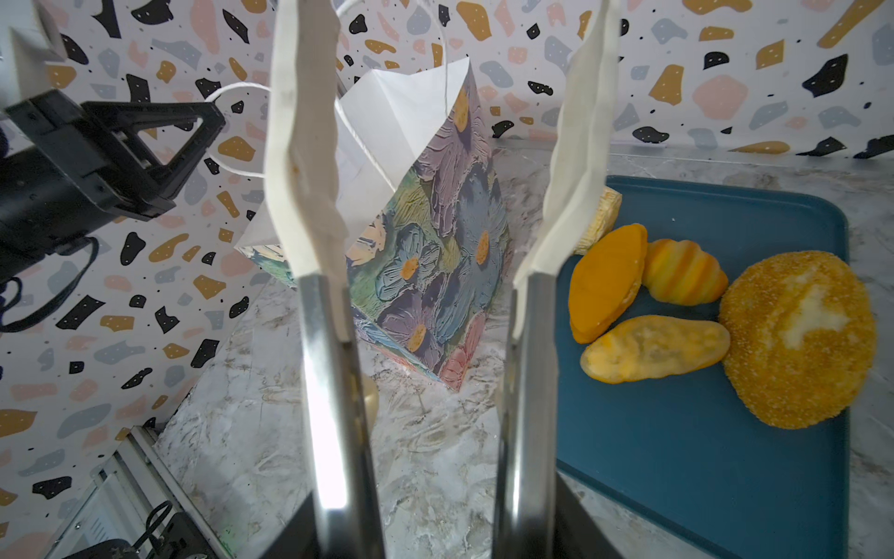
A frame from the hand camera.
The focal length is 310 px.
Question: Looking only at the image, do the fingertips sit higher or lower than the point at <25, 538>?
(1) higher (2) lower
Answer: 1

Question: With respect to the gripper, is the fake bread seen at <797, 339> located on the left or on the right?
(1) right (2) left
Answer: 1

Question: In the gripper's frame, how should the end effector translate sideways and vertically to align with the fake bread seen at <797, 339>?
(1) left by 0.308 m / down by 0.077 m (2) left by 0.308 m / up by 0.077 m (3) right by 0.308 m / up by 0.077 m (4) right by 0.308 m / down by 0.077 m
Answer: 4

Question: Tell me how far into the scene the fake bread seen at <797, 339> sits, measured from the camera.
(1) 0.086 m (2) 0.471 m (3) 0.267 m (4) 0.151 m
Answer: 3

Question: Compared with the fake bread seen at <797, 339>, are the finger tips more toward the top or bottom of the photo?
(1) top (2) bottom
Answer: 2

